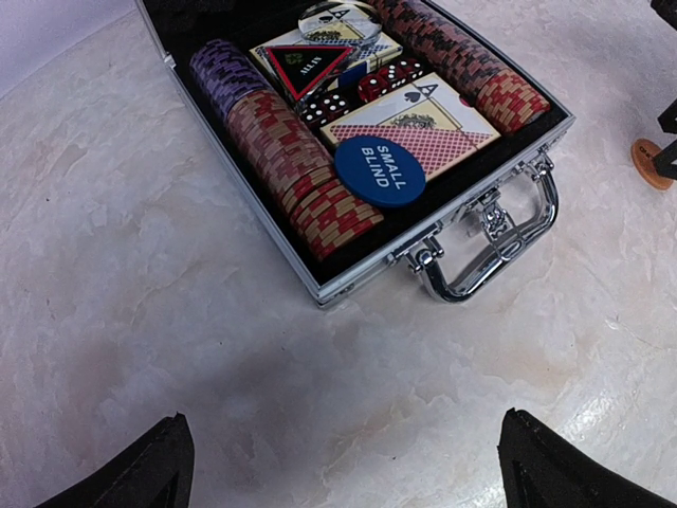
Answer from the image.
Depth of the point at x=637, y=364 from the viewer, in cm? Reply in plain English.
The camera is separated from the point at x=637, y=364 by 17.6 cm.

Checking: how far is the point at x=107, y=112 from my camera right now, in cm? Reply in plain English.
Seen from the camera, the point at x=107, y=112 lies at a depth of 25.9 cm.

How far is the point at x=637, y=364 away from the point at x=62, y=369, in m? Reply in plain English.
distance from the point at x=637, y=364 to the point at x=62, y=369 is roughly 0.365 m

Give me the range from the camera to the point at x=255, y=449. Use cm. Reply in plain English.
In this image, the depth of the point at x=255, y=449 is roughly 17.2 cm.

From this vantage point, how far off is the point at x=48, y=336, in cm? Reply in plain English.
The point at x=48, y=336 lies at roughly 19.4 cm from the camera.

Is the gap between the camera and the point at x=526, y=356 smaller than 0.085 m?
No.

